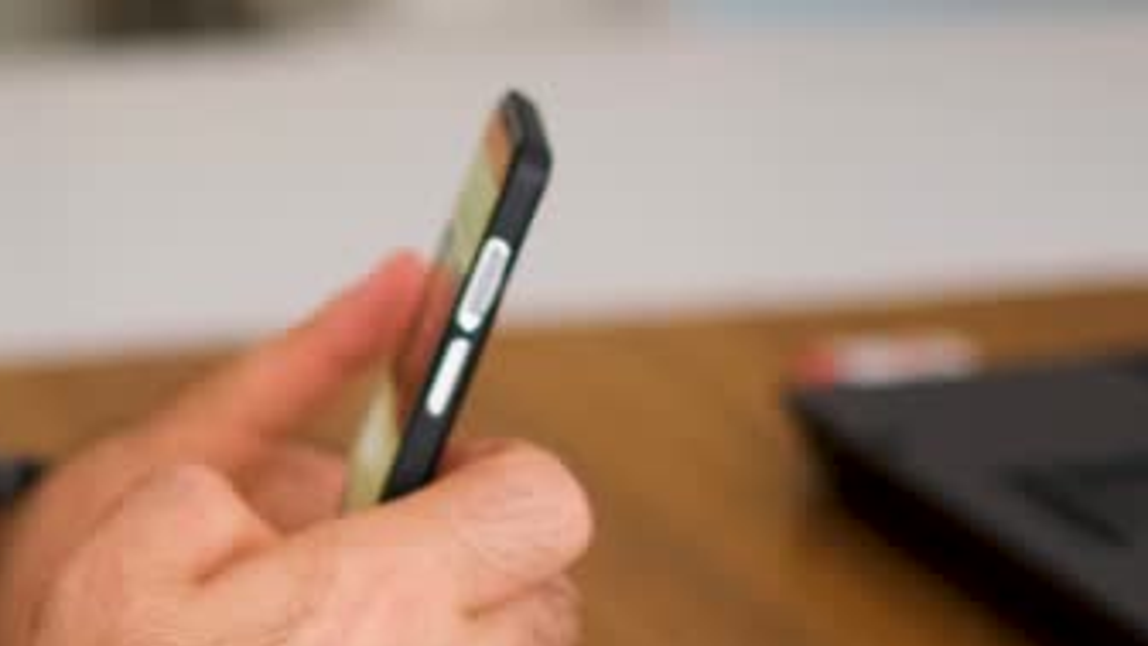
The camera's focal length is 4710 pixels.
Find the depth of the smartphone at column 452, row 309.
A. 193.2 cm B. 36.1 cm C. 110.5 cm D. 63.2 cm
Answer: C
